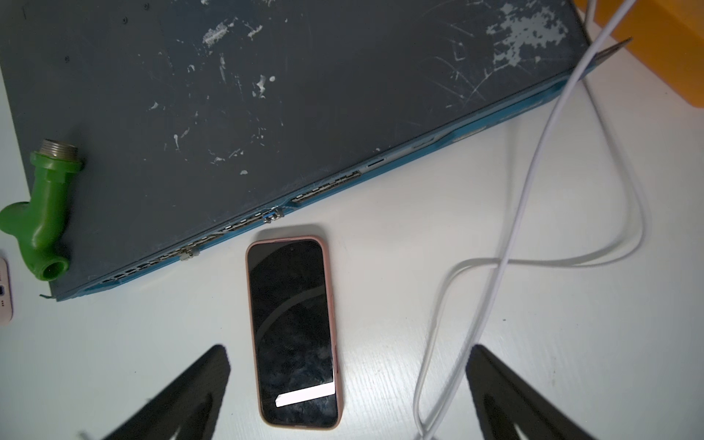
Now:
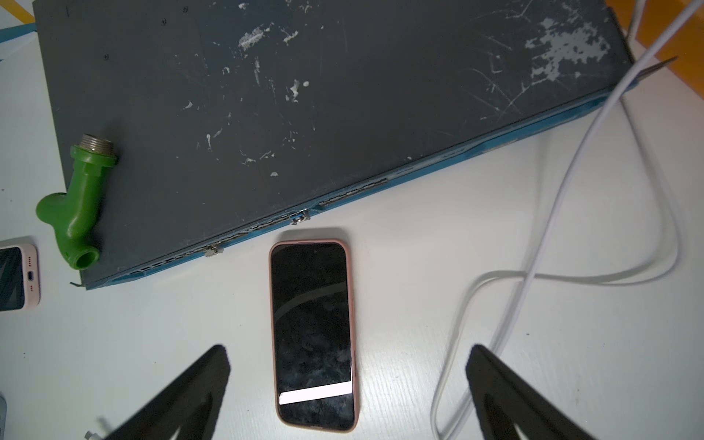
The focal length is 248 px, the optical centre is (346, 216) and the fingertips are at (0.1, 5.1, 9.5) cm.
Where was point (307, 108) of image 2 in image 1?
[274, 103]
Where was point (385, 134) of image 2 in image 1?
[353, 126]
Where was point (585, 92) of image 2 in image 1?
[546, 76]
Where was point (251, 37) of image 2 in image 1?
[215, 33]
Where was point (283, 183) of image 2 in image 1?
[254, 181]
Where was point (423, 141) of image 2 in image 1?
[391, 132]
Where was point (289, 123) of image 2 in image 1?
[257, 119]
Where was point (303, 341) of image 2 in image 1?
[283, 341]
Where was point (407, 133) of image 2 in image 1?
[374, 124]
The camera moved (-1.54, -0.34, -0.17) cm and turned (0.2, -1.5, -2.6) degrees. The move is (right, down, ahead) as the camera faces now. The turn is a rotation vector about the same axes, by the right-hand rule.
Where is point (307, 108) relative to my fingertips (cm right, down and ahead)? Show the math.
Same point in image 1: (274, 103)
Lens distortion: small
Corrected for the turn = (274, 103) rotated by (-0.2, 1.5, 2.6) degrees = (286, 102)
Parallax in x = 286 − 307 = -21 px
Pixels from centre = 286 − 346 = -60 px
Depth = (focal length × move right − pixels from centre × move ahead) / parallax = (248 × (-1.54) − (-60) × (-0.17)) / (-21) = (-381.92 − 10.2) / (-21) = -392.12 / (-21) = 18.7 cm
Right of the camera ≈ -2.9 cm
Down from the camera ≈ -7.6 cm
From the fingertips = (right, down, depth) − fingertips = (-2.9, -7.6, 18.7) − (0.1, 5.1, 9.5) = (-3.0, -12.7, 9.2) cm
Between the fingers? no
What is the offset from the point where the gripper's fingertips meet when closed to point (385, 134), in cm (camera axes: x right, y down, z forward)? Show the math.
Same point in image 1: (353, 126)
Lens distortion: small
Corrected for the turn = (353, 126) rotated by (-0.2, 1.5, 2.6) degrees = (364, 127)
Parallax in x = 364 − 385 = -21 px
Pixels from centre = 364 − 346 = 18 px
Depth = (focal length × move right − pixels from centre × move ahead) / parallax = (248 × (-1.54) − 18 × (-0.17)) / (-21) = (-381.92 − (-3.06)) / (-21) = -378.86 / (-21) = 18.0 cm
Right of the camera ≈ 2.8 cm
Down from the camera ≈ -5.6 cm
From the fingertips = (right, down, depth) − fingertips = (2.8, -5.6, 18.0) − (0.1, 5.1, 9.5) = (2.7, -10.7, 8.5) cm
Between the fingers? no
